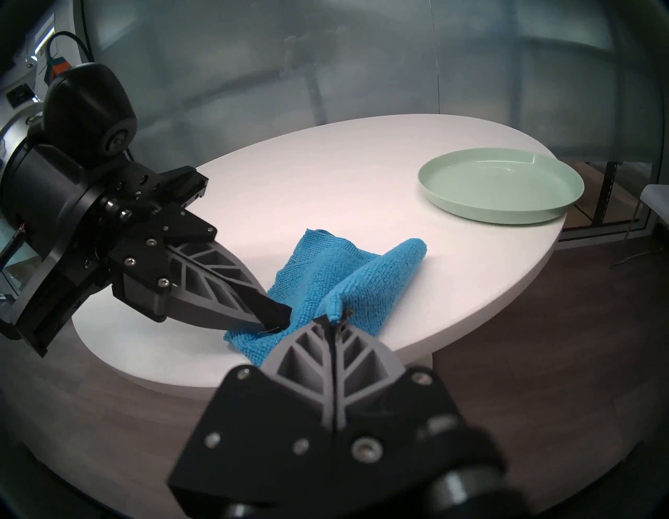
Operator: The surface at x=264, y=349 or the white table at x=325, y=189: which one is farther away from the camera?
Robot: The white table at x=325, y=189 is farther.
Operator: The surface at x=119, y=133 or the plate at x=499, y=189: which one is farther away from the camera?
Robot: The plate at x=499, y=189 is farther.
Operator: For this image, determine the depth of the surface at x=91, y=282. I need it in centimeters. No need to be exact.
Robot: The depth is 11 cm.
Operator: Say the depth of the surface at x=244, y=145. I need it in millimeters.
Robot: I'd say 1039 mm.
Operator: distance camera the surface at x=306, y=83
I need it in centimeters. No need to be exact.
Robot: 88 cm, roughly.
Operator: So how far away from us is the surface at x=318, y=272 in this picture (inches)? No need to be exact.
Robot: Looks like 7 in.
